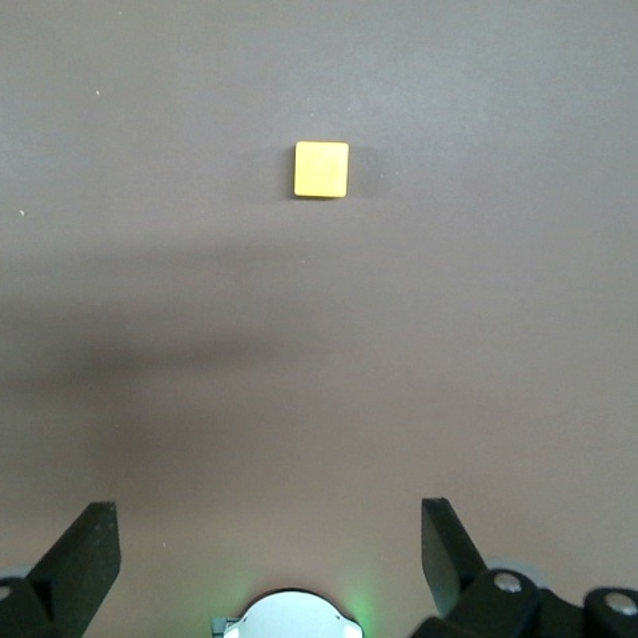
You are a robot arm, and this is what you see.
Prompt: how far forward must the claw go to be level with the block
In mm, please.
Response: 343 millimetres

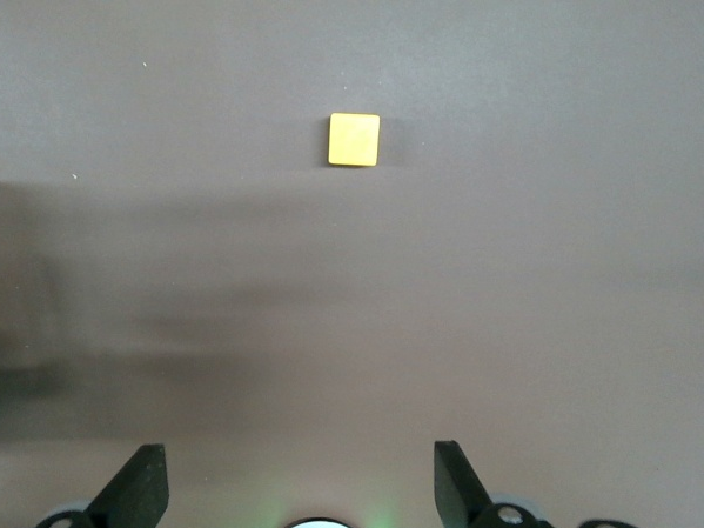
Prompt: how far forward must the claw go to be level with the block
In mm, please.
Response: 316 millimetres

